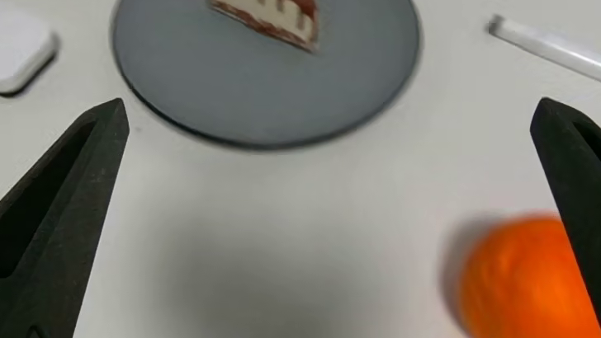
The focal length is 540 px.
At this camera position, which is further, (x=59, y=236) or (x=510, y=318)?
(x=510, y=318)

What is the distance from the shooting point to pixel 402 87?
405mm

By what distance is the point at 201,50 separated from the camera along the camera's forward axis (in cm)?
39.6

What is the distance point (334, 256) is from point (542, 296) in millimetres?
117

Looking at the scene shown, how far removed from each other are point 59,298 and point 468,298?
23.9 cm

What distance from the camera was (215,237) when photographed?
32.8 centimetres

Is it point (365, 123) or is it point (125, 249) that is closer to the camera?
point (125, 249)

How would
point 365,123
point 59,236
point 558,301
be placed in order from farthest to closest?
point 365,123, point 558,301, point 59,236

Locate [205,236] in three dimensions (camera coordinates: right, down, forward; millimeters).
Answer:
(-58, 40, 327)

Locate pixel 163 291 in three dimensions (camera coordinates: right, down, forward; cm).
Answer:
(-7.8, 6.9, 30.6)

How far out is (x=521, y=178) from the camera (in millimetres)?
372

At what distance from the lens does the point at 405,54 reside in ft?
1.356

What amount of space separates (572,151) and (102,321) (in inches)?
10.26

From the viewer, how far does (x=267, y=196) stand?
346 mm

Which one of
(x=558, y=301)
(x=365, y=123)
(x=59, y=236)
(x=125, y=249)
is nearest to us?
(x=59, y=236)

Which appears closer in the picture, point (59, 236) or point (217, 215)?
point (59, 236)

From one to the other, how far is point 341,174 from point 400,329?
0.105m

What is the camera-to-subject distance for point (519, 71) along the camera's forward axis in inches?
16.76

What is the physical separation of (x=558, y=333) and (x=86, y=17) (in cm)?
38.5

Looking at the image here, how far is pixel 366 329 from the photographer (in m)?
0.307

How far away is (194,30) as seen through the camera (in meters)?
0.407

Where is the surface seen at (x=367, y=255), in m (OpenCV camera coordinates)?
(0.040, 0.052, 0.331)

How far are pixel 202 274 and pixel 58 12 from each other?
0.251 meters
